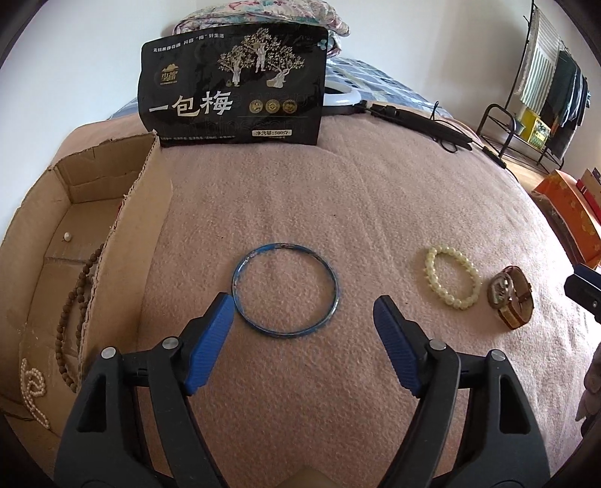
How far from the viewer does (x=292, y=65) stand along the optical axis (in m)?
0.208

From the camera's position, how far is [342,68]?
0.769 metres

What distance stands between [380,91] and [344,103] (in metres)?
0.353

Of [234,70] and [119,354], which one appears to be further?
[234,70]

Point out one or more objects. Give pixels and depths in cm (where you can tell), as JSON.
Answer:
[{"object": "reddish strap", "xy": [512, 297]}, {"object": "black snack bag", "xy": [233, 86], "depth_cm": 21.9}, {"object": "thin blue bangle", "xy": [286, 290]}, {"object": "pearl string", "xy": [32, 390]}, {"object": "brown bead string", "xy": [64, 314]}, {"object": "open cardboard box", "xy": [124, 240], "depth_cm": 10.0}]

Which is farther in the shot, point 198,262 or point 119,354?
point 198,262

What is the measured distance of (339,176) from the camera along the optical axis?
23.1cm

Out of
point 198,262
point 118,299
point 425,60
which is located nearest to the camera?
point 118,299

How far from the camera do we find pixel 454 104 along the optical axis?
1371mm

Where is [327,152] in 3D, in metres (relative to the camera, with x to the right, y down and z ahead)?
(0.031, -0.100, 0.262)

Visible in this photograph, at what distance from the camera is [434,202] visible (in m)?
0.222

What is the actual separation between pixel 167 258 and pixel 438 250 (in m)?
0.222

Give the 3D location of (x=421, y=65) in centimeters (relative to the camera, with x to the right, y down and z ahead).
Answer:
(85.7, -122.5, 114.7)

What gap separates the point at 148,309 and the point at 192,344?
0.086 m

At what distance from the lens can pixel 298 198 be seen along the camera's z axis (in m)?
0.204

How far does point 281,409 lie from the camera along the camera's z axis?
10.0cm

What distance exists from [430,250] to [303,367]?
0.454 ft

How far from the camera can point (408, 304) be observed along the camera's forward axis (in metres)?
0.146
